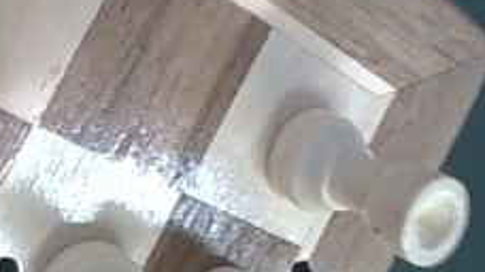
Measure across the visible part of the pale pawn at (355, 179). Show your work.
Physical span ≈ 3.3 cm
Edge pixels: (275, 138), (462, 235)
Apparent span = √((462 - 275)² + (235 - 138)²) = 211 px
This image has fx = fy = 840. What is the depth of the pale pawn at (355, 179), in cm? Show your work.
Depth = focal length × physical span / apparent span = 840 × 3.3 / 211 = 13.1 cm
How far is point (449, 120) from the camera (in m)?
0.164
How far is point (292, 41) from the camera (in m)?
0.140
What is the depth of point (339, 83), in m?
0.147
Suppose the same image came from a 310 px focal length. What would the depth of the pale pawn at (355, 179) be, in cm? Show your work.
Depth = focal length × physical span / apparent span = 310 × 3.3 / 211 = 4.8 cm
